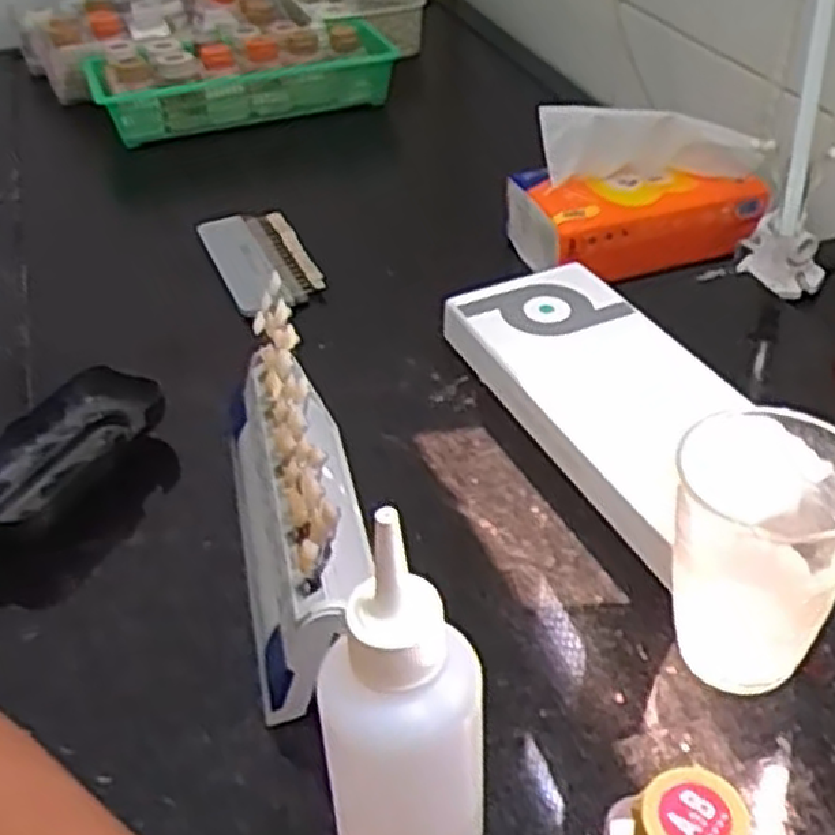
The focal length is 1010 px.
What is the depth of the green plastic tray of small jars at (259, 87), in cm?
103.6
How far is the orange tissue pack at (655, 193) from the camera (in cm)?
75.3
